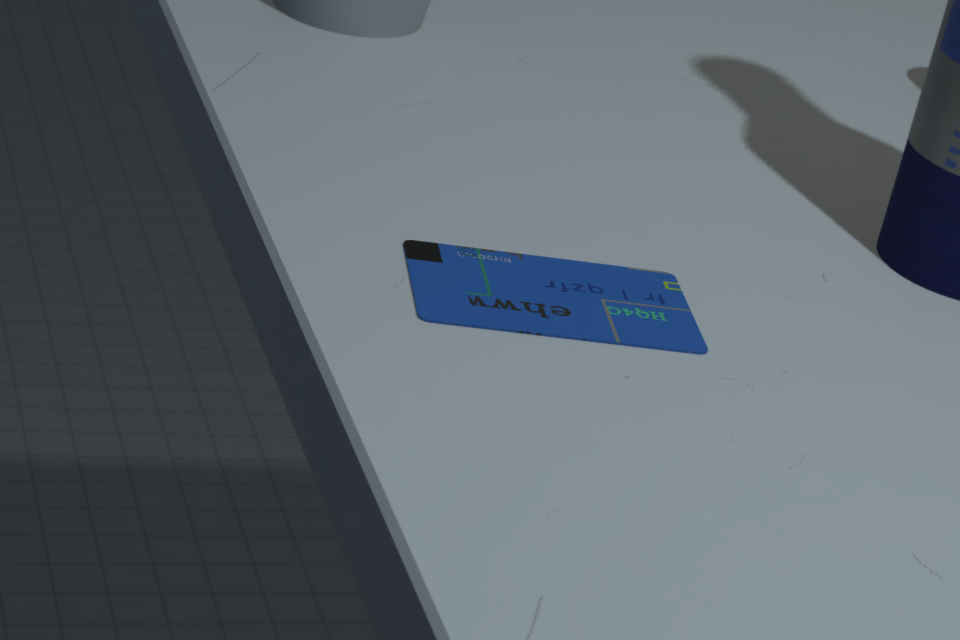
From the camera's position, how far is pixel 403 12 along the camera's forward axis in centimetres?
82.6

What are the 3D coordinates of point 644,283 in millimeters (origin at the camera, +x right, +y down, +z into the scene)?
(50, -11, 665)

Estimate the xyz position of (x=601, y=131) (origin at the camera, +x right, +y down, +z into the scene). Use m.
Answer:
(0.044, -0.068, 0.782)

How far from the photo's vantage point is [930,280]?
70.5 cm

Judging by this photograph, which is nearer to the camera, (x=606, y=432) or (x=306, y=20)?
(x=606, y=432)

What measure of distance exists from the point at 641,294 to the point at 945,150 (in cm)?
11.5

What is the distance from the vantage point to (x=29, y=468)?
2.243 metres

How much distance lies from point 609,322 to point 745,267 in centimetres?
7.7

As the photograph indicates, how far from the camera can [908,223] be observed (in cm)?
70.8

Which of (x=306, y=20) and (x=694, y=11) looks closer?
(x=306, y=20)

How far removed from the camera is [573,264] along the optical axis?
0.668 m

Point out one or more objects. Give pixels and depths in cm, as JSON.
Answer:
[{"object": "card", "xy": [550, 297], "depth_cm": 64.3}]

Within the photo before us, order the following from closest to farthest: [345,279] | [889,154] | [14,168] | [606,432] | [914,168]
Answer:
[606,432] → [345,279] → [914,168] → [889,154] → [14,168]

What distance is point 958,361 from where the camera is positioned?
25.96 inches

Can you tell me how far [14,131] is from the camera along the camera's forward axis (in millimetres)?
3026

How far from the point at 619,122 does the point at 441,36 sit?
91 mm

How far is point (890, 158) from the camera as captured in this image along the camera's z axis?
0.815 meters

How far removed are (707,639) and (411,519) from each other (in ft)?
0.249
